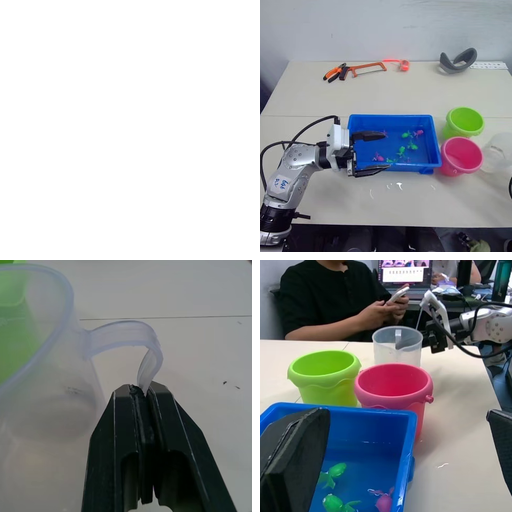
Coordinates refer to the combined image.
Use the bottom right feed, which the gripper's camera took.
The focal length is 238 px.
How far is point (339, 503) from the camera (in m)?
0.248
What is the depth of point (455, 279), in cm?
130.9
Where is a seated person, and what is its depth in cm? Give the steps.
Location: (339, 296)
Edges: (278, 298), (408, 300)
Size in pixels = √((408 − 278)² + (300 − 298)²) = 130 px
Physical size ≈ 47.7 cm
Depth = focal length × physical size / size in pixels = 238 × 47.7 / 130 = 87.3 cm
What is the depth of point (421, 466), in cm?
32.9
